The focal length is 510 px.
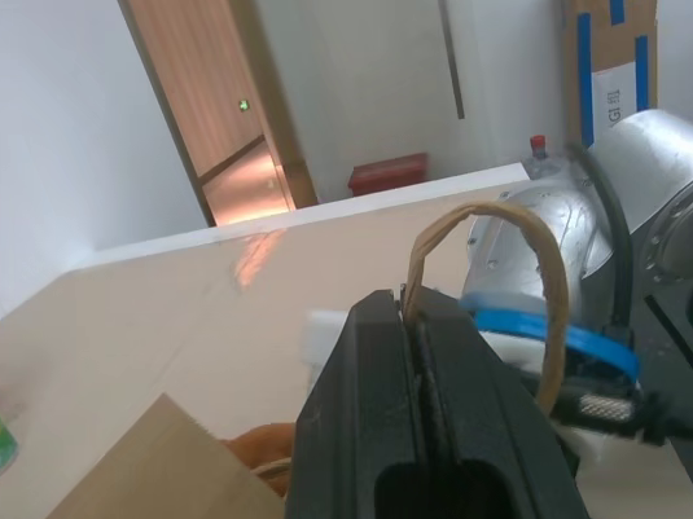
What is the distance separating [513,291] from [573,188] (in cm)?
6.6

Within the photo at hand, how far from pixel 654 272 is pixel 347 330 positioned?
19.6 cm

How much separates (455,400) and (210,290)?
58.8cm

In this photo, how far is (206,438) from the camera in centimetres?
16.9

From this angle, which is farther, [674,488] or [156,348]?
[156,348]

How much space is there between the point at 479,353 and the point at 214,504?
0.12m

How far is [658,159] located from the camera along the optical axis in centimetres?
21.4

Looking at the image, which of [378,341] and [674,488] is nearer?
[378,341]

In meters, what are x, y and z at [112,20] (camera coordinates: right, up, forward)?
(-0.478, 0.490, 1.065)

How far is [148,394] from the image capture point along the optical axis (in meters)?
0.44

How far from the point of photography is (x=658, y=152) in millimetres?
216

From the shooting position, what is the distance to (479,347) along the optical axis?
7.2 cm

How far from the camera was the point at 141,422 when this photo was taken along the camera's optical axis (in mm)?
172

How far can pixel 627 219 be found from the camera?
0.21 m

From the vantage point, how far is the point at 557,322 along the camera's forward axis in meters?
0.09

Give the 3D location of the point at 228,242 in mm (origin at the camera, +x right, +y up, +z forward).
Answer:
(-177, 25, 778)

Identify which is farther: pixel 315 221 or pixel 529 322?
pixel 315 221

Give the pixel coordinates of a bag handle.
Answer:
[556, 293]
